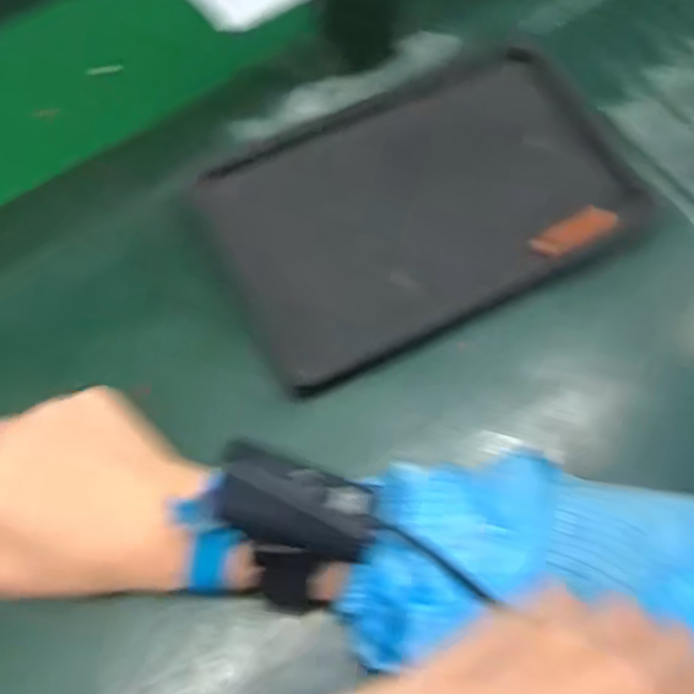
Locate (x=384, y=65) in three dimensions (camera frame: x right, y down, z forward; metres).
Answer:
(0.024, -0.178, 0.508)

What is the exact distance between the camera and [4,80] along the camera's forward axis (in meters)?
0.517

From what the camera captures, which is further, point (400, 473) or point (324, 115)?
point (324, 115)

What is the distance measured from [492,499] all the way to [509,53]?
0.309 metres

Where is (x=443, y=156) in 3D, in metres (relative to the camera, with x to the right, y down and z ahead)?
(0.060, -0.117, 0.492)

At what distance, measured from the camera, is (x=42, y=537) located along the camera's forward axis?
1.135 feet

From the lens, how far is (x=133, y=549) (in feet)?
1.143

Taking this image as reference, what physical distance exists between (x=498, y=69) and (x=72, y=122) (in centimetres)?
27.6

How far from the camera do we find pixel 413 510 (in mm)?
339

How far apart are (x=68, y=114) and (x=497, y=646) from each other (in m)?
0.430

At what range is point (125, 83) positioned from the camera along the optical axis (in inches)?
20.62

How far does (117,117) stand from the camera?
0.519 metres

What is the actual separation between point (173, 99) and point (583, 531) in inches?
14.58

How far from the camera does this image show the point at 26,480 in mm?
350

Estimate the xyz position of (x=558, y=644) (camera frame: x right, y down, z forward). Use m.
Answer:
(0.069, 0.097, 0.251)

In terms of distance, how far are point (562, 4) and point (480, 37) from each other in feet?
0.261

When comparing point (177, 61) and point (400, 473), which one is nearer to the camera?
point (400, 473)

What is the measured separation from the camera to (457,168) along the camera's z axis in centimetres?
48.9

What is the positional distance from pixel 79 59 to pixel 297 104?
0.153m

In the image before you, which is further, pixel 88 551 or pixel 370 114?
pixel 370 114

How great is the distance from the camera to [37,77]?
51.9cm
